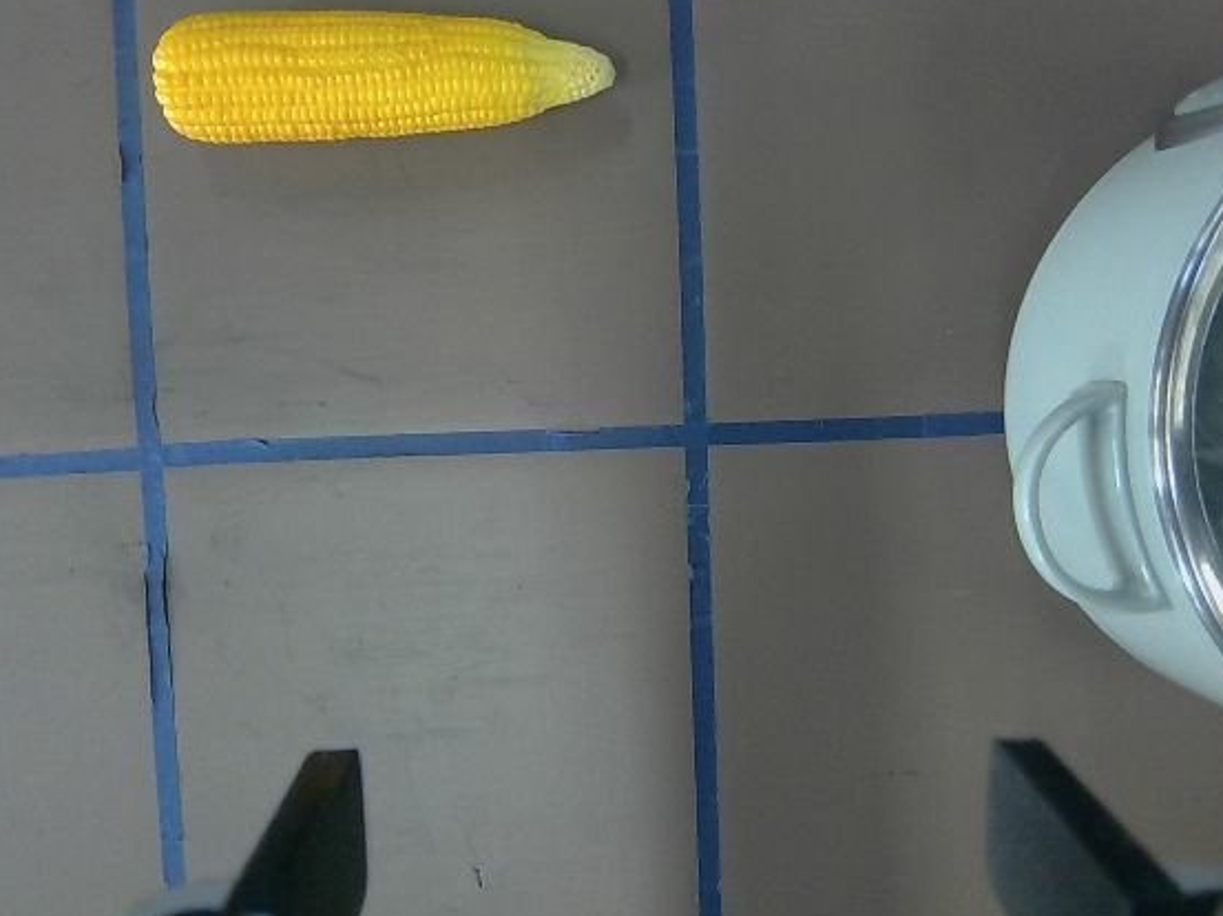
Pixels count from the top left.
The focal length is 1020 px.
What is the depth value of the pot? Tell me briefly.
Approximately 32.8 cm.

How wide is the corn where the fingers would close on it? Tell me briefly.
4.8 cm or so.

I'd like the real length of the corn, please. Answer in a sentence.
I make the corn about 18.2 cm.

